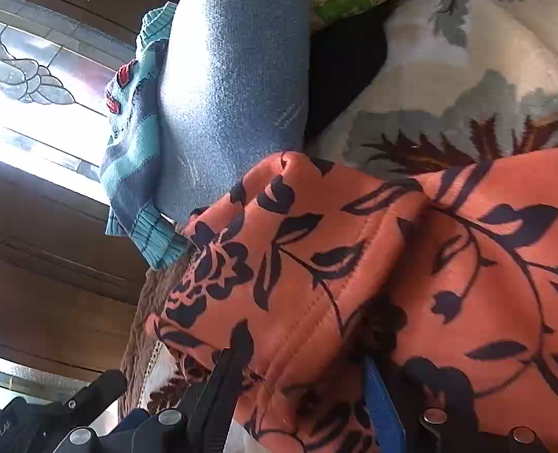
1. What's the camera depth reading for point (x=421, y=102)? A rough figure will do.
145 millimetres
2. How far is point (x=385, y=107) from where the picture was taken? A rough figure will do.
161 millimetres
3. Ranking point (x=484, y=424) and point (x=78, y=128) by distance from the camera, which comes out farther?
Point (x=78, y=128)
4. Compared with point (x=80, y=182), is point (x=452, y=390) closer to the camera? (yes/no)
Yes
